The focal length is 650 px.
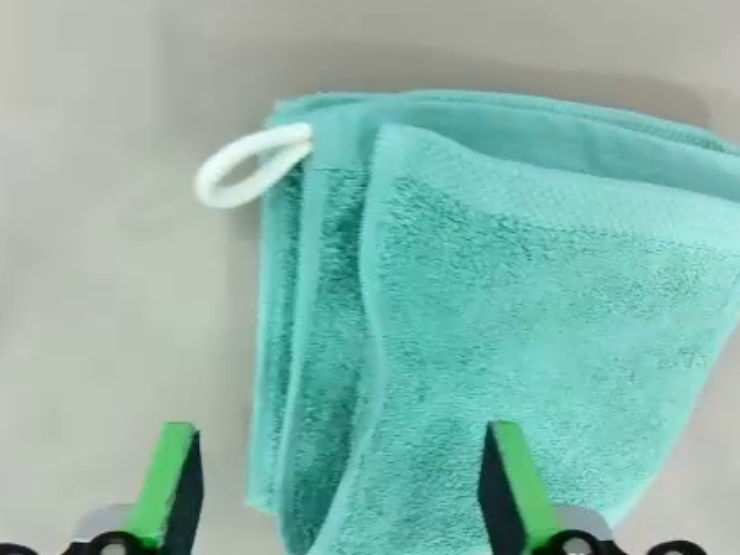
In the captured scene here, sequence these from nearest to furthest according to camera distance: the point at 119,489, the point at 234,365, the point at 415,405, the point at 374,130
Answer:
the point at 374,130, the point at 415,405, the point at 234,365, the point at 119,489

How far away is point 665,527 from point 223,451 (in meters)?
0.238

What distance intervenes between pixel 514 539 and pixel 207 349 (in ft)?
0.496

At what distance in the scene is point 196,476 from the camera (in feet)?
0.430

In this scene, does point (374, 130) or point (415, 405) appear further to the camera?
point (415, 405)

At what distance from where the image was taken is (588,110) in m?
0.188

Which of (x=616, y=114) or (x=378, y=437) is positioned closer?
(x=616, y=114)

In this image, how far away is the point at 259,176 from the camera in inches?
7.18

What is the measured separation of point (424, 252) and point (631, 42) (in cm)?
10.0

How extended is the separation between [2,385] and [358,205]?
166 millimetres

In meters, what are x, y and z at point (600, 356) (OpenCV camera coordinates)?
(0.079, 0.027, 0.214)

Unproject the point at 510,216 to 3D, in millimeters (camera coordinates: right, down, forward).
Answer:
(40, -17, 180)

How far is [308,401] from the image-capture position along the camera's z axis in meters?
0.216

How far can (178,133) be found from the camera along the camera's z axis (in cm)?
19.5

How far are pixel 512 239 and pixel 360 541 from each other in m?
0.120

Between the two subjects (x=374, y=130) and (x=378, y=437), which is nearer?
(x=374, y=130)

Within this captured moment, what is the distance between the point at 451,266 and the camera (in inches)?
7.43

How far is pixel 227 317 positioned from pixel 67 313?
60 millimetres

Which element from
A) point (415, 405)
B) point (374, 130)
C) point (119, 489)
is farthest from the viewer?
point (119, 489)

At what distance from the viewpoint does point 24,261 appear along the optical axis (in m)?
0.209

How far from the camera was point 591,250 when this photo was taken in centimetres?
18.7

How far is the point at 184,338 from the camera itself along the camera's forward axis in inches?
9.07

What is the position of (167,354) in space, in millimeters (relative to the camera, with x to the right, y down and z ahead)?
(-75, 29, 233)
